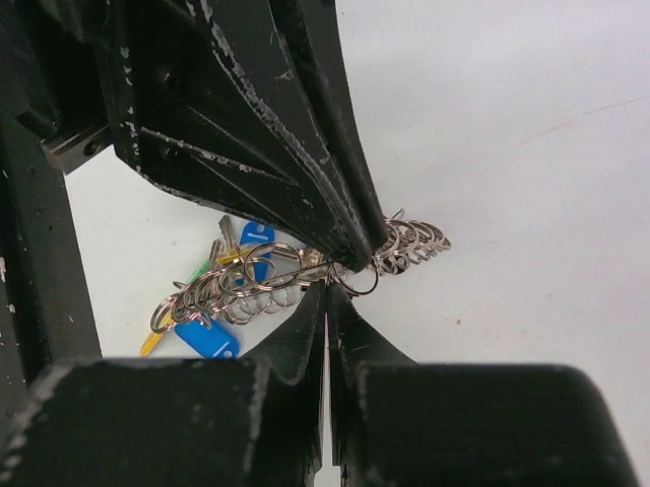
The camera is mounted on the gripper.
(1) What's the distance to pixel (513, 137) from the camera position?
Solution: 33.7 centimeters from the camera.
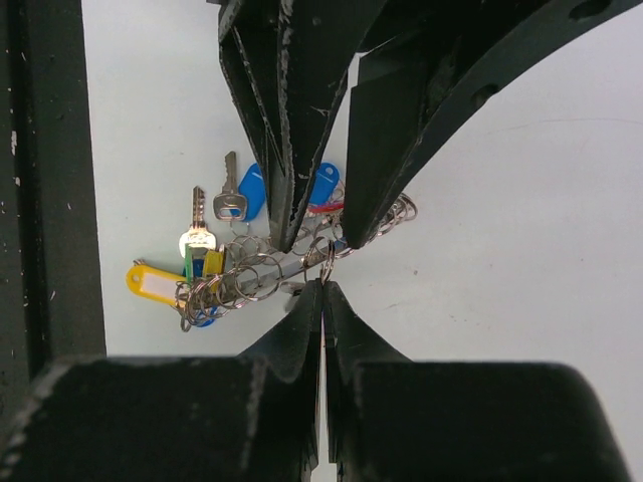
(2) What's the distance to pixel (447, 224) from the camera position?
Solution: 37.3 centimeters from the camera.
